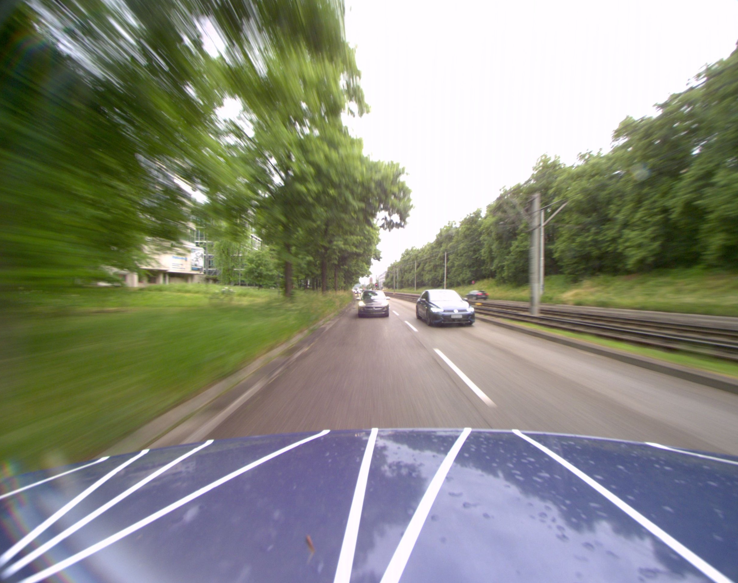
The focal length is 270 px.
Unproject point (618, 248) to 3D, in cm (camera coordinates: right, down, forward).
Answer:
(2365, -409, 2542)

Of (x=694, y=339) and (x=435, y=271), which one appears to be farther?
(x=435, y=271)

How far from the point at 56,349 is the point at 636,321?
19817 millimetres

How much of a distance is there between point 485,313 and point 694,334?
8.05 m

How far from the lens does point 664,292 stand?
19608 millimetres

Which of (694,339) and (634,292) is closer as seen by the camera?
(694,339)

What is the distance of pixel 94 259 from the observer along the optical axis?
14.2 feet

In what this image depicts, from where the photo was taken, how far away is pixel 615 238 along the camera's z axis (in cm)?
2557

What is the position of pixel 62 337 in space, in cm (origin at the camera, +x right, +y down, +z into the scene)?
(-595, 90, 550)

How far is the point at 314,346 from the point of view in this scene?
8294 millimetres

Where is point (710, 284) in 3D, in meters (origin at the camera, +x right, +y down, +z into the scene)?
(23.50, -0.46, 18.31)

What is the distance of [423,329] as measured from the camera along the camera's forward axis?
10625mm

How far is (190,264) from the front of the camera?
4657 cm

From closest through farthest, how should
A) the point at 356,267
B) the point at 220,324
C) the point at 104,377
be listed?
the point at 104,377
the point at 220,324
the point at 356,267

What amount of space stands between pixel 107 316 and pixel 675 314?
115ft

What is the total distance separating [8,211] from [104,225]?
3084 millimetres

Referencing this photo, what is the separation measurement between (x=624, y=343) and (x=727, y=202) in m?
17.9

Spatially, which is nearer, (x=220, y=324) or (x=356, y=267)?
(x=220, y=324)

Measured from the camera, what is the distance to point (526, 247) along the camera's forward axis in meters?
36.5

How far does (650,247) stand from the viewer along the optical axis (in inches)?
846

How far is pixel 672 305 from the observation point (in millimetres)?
18061

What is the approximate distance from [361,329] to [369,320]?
3108 millimetres

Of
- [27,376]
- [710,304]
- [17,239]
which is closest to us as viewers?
[17,239]
